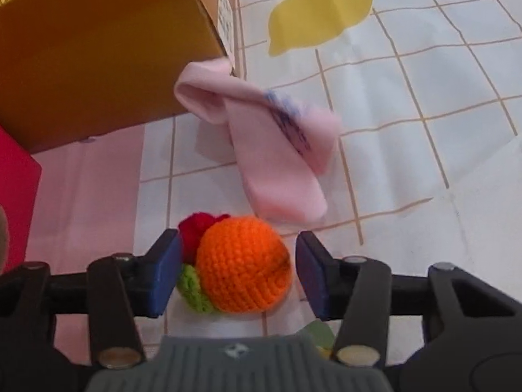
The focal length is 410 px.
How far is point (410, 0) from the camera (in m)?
0.257
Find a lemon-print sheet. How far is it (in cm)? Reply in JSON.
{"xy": [501, 16], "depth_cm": 22.6}
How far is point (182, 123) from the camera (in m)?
0.252
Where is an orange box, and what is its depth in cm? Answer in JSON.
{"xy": [87, 53], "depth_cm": 21.0}
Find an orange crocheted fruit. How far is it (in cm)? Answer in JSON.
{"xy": [244, 264], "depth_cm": 13.7}
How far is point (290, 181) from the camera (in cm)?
18.0
